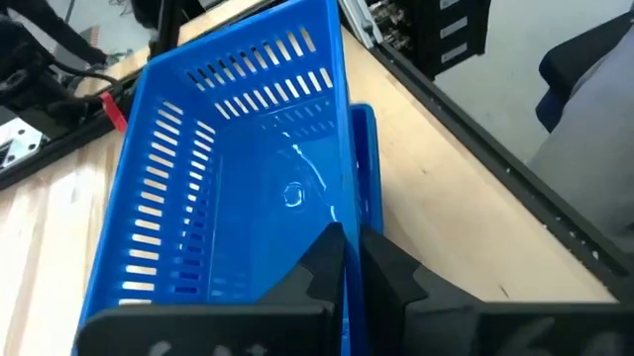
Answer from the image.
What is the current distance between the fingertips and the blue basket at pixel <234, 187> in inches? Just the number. 4
